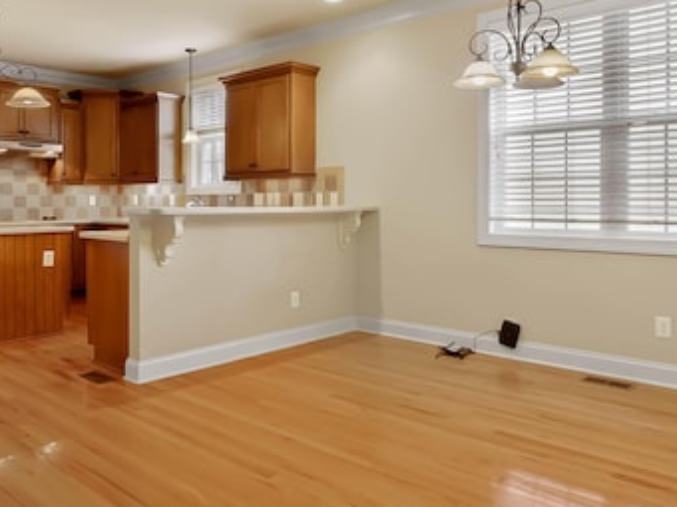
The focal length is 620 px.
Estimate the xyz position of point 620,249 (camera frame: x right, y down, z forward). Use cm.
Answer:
(170, -3, 387)

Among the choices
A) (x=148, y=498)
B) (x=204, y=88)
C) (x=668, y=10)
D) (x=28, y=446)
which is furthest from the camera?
(x=204, y=88)

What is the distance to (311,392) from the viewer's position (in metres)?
3.63

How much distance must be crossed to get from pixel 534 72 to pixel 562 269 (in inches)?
71.1

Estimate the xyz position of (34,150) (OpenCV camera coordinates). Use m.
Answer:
(-3.26, -1.12, 6.50)

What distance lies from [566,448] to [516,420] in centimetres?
36

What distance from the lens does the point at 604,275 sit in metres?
3.95

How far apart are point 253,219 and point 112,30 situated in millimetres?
2423

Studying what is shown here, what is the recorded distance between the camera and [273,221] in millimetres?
4591

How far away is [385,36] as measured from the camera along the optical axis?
4.90 m

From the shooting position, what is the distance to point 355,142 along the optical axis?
5177mm

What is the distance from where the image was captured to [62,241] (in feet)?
16.6

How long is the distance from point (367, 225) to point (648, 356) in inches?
88.9

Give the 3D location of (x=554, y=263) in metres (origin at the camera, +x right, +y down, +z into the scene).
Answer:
(1.40, 0.05, 4.14)

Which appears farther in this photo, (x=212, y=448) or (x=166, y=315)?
(x=166, y=315)

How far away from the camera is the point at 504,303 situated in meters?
4.39

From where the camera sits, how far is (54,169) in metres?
6.98

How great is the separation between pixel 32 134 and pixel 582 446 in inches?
240

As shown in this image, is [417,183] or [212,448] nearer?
[212,448]

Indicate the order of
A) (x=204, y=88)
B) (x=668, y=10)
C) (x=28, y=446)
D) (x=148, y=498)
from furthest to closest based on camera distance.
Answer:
(x=204, y=88)
(x=668, y=10)
(x=28, y=446)
(x=148, y=498)

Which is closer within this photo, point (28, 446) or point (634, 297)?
point (28, 446)

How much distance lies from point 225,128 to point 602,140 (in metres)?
3.30

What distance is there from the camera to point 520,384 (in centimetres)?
380
